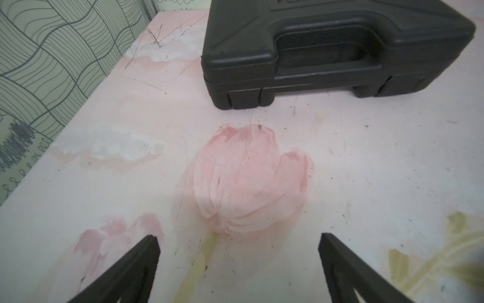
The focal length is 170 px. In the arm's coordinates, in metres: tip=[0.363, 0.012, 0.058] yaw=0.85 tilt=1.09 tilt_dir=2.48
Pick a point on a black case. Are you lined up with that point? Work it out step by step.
Black case: pixel (380, 46)
Spot straight below the gripper: (246, 253)
Offset right in the picture ≈ 0.127 m
Offset up in the picture ≈ 0.138 m
Picture right, in the arm's axes = (cos(yaw), sin(yaw)) = (cos(0.85), sin(0.85)) = (0.660, 0.751)
Picture up, in the arm's axes = (-sin(yaw), cos(yaw)) = (-0.751, 0.660)
Move = offset right · picture right + offset up · picture up = 0.127 · (0.660, 0.751) + 0.138 · (-0.751, 0.660) = (-0.020, 0.186) m
New position = tip + move = (0.363, 0.012) + (-0.020, 0.186) = (0.343, 0.198) m
Length of the move = √((-0.020)² + 0.186²) = 0.187 m
Lined up (within 0.02 m)? 0.187 ≥ 0.02, so no
